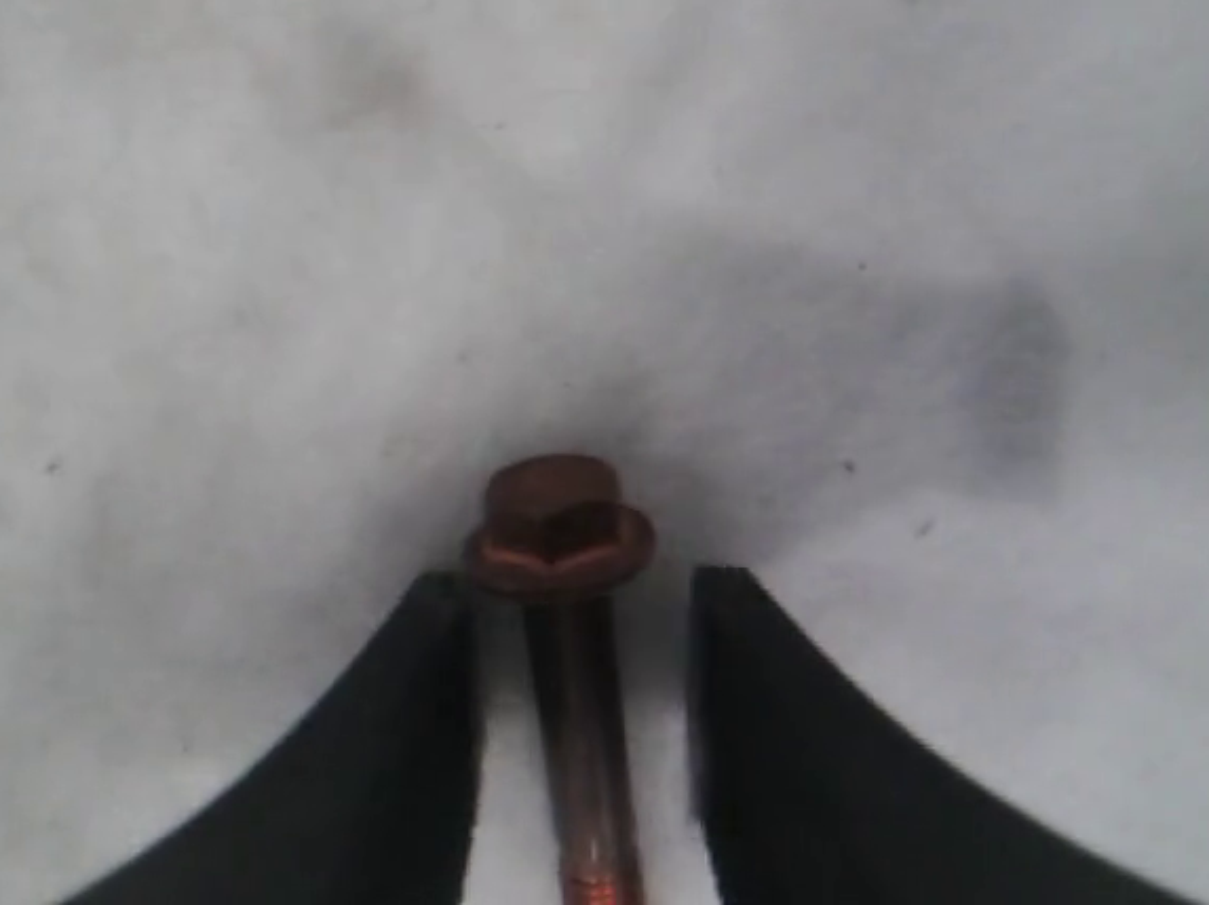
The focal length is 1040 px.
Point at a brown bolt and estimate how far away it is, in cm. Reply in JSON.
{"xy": [558, 545], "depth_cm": 10.8}
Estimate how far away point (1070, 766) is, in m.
0.13
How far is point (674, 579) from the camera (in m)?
0.12
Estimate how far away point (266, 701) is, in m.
0.12
